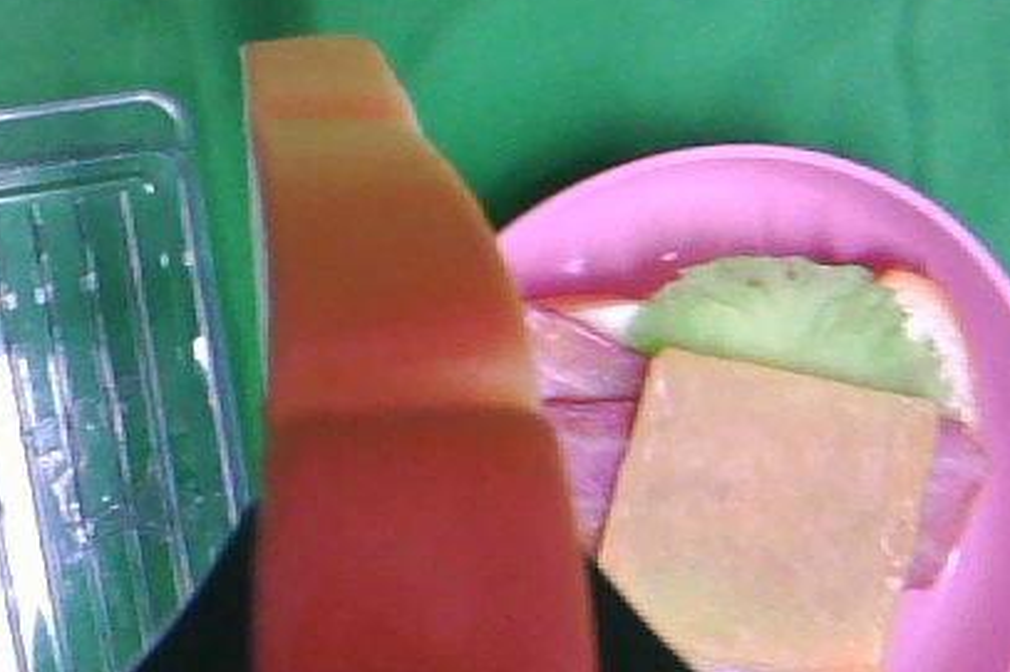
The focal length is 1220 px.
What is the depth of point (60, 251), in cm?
31.7
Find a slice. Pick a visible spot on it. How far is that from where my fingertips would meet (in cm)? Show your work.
Where the fingertips would meet: at (391, 584), depth ≈ 12.1 cm
Slice: at (758, 541), depth ≈ 33.6 cm
Ahead = object depth − fingertip depth = 33.6 − 12.1 = 21.5 cm
Right of the fingertips ≈ 10.0 cm
Down from the fingertips ≈ 4.5 cm
Total distance = √(ahead² + right² + down²) = √(21.5² + 10.0² + 4.5²) = 24.1 cm
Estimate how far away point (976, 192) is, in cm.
37.5
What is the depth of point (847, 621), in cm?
33.6
